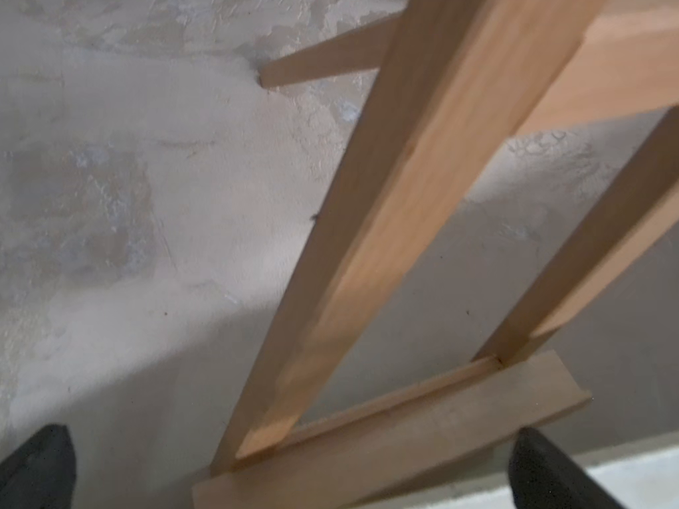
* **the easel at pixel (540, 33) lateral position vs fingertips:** Right: 33 millimetres.
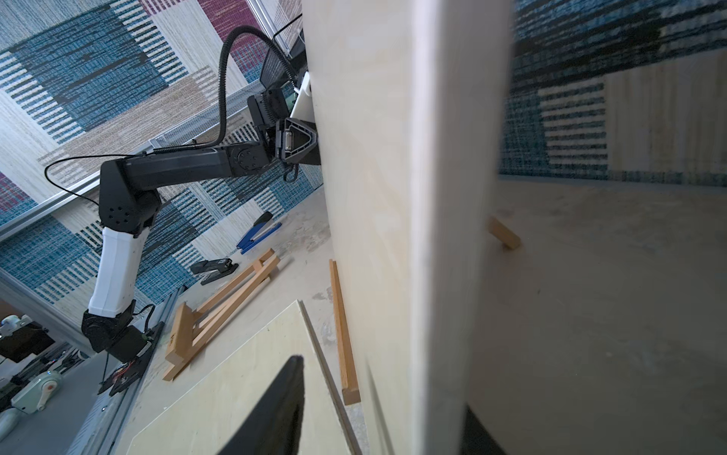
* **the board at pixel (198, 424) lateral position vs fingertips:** Left: 216 millimetres.
